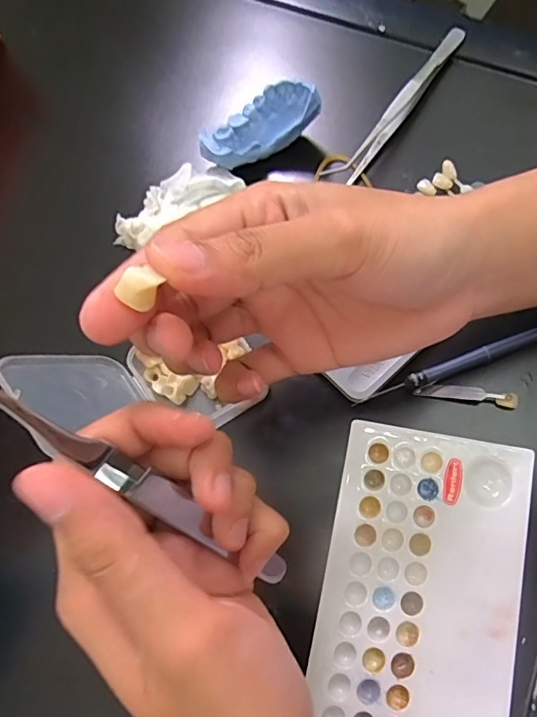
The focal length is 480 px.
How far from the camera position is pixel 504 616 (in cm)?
18.7

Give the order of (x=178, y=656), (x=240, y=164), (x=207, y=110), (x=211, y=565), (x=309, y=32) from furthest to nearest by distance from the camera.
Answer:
(x=207, y=110) → (x=309, y=32) → (x=240, y=164) → (x=211, y=565) → (x=178, y=656)

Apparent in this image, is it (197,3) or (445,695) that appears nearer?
(445,695)

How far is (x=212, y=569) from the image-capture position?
0.538ft

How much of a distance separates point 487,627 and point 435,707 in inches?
1.67

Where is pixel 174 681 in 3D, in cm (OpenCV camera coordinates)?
(-2.3, 8.2, 11.4)

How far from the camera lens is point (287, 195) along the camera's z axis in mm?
188

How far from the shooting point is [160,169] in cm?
45.0

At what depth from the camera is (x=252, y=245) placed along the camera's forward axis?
0.15m

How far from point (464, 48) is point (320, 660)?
36.9 centimetres

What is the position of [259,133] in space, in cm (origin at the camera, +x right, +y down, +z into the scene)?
(0.2, -12.0, 31.3)

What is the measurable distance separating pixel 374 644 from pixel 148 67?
0.42m

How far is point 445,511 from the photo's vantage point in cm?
21.2

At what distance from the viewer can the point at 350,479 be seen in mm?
226

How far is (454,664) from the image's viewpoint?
18.2 centimetres

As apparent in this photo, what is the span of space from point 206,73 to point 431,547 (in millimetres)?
369

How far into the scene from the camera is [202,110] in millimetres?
432

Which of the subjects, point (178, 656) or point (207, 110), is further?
point (207, 110)

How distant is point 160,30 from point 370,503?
1.181 feet

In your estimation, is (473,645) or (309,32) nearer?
(473,645)

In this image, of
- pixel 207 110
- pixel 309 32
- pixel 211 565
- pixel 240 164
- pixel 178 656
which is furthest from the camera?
pixel 207 110

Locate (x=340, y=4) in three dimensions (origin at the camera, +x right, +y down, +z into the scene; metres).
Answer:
(0.055, -0.217, 0.360)
